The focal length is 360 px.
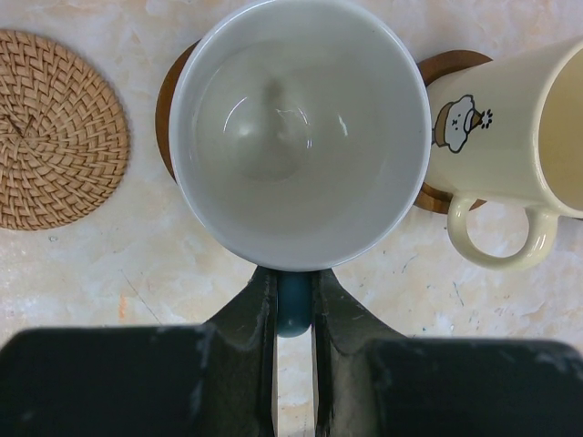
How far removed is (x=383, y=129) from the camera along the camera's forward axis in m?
0.129

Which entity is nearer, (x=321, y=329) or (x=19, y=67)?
(x=321, y=329)

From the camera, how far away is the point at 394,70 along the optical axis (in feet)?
0.372

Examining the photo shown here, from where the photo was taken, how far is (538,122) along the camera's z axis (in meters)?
0.143

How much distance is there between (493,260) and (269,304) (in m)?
0.157

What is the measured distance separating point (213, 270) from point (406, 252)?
0.138 meters

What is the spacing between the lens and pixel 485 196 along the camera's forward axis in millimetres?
199

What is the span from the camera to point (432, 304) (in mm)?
274

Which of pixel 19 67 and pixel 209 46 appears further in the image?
pixel 19 67

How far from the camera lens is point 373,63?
0.116m

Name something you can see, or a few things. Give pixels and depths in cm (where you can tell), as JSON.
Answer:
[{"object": "dark brown coaster", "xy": [167, 96]}, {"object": "white cup", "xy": [301, 127]}, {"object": "bare woven tan coaster", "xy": [55, 127], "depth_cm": 18.4}]

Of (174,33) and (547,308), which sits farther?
(547,308)

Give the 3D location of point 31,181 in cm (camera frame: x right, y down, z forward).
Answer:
(-14.0, -2.0, 18.6)

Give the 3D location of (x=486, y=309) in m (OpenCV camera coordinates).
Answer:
(0.156, 0.074, 0.289)

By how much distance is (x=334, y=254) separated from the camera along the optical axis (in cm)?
11.9

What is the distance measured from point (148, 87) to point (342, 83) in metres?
0.121

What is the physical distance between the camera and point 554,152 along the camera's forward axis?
197 mm

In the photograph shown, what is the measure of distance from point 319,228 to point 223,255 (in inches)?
4.28
